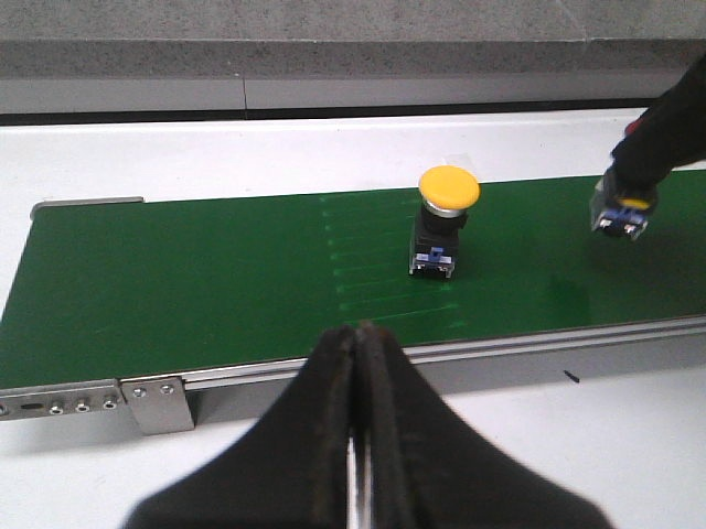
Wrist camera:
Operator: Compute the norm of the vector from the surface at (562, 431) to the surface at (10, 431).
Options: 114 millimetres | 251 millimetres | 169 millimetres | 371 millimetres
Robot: 371 millimetres
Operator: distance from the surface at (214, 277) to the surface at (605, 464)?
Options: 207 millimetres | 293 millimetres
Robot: 293 millimetres
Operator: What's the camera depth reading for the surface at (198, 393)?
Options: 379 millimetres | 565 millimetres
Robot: 379 millimetres
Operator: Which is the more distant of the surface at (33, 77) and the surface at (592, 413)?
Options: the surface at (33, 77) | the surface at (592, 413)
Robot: the surface at (33, 77)
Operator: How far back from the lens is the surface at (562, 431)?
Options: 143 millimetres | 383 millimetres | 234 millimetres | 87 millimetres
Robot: 383 millimetres
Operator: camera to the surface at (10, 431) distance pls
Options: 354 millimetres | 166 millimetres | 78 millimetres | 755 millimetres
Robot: 354 millimetres
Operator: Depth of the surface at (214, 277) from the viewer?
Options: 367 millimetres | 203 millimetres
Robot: 367 millimetres
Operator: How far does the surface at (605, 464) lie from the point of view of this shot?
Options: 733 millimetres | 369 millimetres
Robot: 369 millimetres
